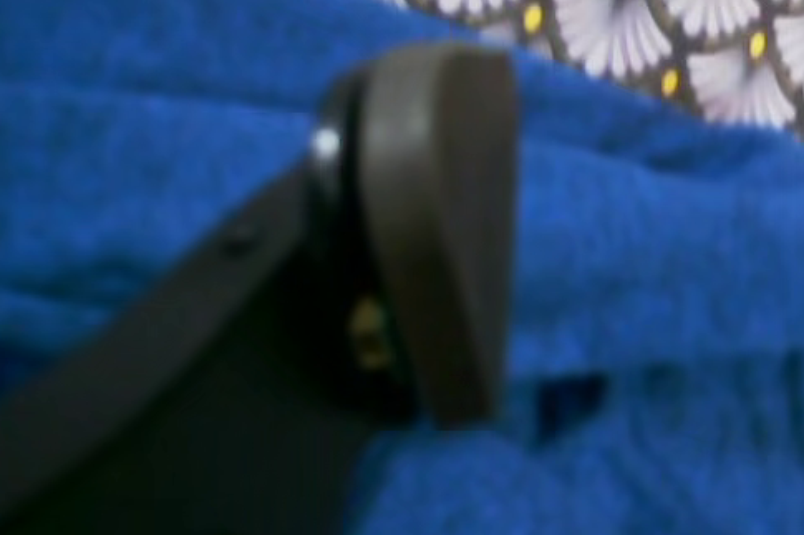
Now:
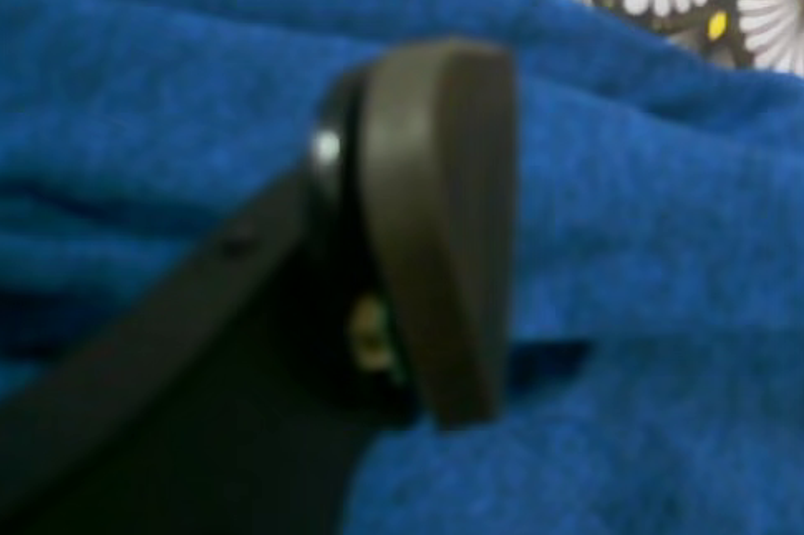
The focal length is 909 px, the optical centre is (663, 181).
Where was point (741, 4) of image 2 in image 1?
[690, 62]
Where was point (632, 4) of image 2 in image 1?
[592, 66]
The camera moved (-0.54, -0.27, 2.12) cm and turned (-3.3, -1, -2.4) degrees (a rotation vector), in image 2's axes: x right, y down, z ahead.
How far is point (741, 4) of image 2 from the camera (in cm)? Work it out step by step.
In image 1: (690, 62)
Lens distortion: small
With the camera's turn undone = (690, 62) rotated by (3.3, 1, 2.4) degrees = (712, 10)
Disparity in x = 712 - 741 = -29 px
Pixels from centre = 712 - 663 = 49 px
Depth = (focal length × move right - pixels from centre × move ahead) / disparity = (909 × (-0.54) - 49 × 2.12) / (-29) = (-490.86 - 103.88) / (-29) = -594.74 / (-29) = 20.5 cm
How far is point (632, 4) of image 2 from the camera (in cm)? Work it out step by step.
In image 1: (592, 66)
Lens distortion: small
With the camera's turn undone = (592, 66) rotated by (3.3, 1, 2.4) degrees = (613, 10)
Disparity in x = 613 - 632 = -19 px
Pixels from centre = 613 - 663 = -50 px
Depth = (focal length × move right - pixels from centre × move ahead) / disparity = (909 × (-0.54) - (-50) × 2.12) / (-19) = (-490.86 - (-106)) / (-19) = -384.86 / (-19) = 20.3 cm
